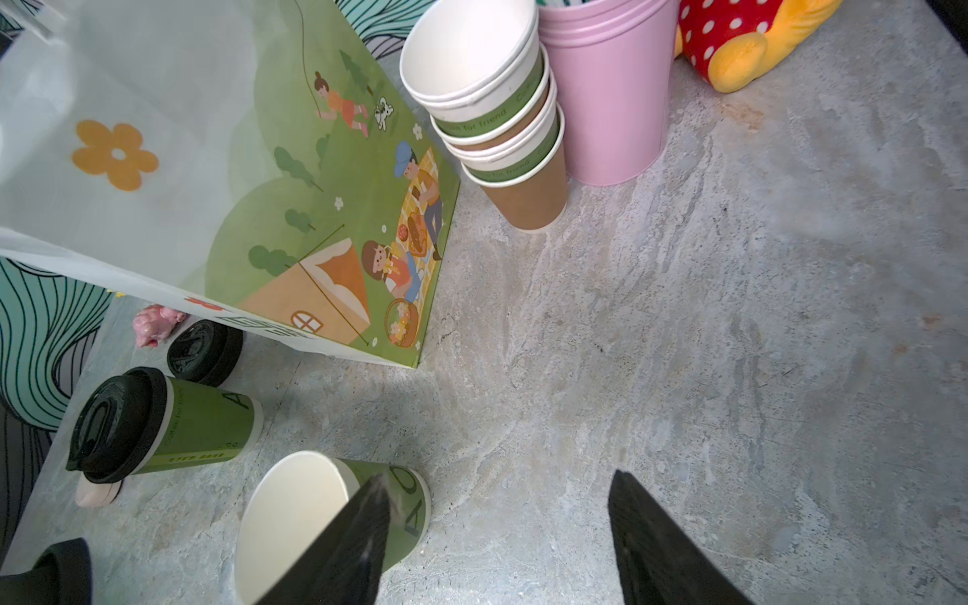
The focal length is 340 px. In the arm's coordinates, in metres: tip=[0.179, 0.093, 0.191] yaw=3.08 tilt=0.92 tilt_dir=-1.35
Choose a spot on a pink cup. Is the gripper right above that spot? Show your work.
Pink cup: pixel (610, 41)
Where the gripper would land: (580, 467)
Gap right in the image ≈ 0.057 m
Gap up in the image ≈ 0.230 m
Image right, in the arm's axes = (cos(yaw), sin(yaw)) = (cos(3.08), sin(3.08)) = (-0.998, 0.062)
Image up, in the arm's axes = (-sin(yaw), cos(yaw)) = (-0.062, -0.998)
Move = gap right * image right + gap up * image up = 0.057 * (-0.998, 0.062) + 0.230 * (-0.062, -0.998) = (-0.071, -0.226) m
Target = tip + move = (0.179, 0.093) + (-0.071, -0.226) = (0.108, -0.133) m
Distance to move = sqrt((-0.071)^2 + (-0.226)^2) = 0.237 m
Lined up (within 0.02 m)? 0.237 >= 0.02, so no
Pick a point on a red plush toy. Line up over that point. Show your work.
Red plush toy: pixel (734, 36)
Where the gripper would land: (580, 467)
Gap right in the image ≈ 0.159 m
Gap up in the image ≈ 0.300 m
Image right, in the arm's axes = (cos(yaw), sin(yaw)) = (cos(3.08), sin(3.08)) = (-0.998, 0.062)
Image up, in the arm's axes = (-sin(yaw), cos(yaw)) = (-0.062, -0.998)
Move = gap right * image right + gap up * image up = 0.159 * (-0.998, 0.062) + 0.300 * (-0.062, -0.998) = (-0.177, -0.290) m
Target = tip + move = (0.179, 0.093) + (-0.177, -0.290) = (0.002, -0.197) m
Distance to move = sqrt((-0.177)^2 + (-0.290)^2) = 0.340 m
Lined up already (within 0.02 m)? 0.340 >= 0.02, so no
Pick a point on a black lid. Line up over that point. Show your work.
Black lid: pixel (122, 414)
Where the gripper would land: (580, 467)
Gap right in the image ≈ -0.345 m
Gap up in the image ≈ 0.037 m
Image right, in the arm's axes = (cos(yaw), sin(yaw)) = (cos(3.08), sin(3.08)) = (-0.998, 0.062)
Image up, in the arm's axes = (-sin(yaw), cos(yaw)) = (-0.062, -0.998)
Move = gap right * image right + gap up * image up = -0.345 * (-0.998, 0.062) + 0.037 * (-0.062, -0.998) = (0.342, -0.058) m
Target = tip + move = (0.179, 0.093) + (0.342, -0.058) = (0.521, 0.035) m
Distance to move = sqrt(0.342^2 + (-0.058)^2) = 0.347 m
Lined up already (within 0.02 m)? 0.347 >= 0.02, so no
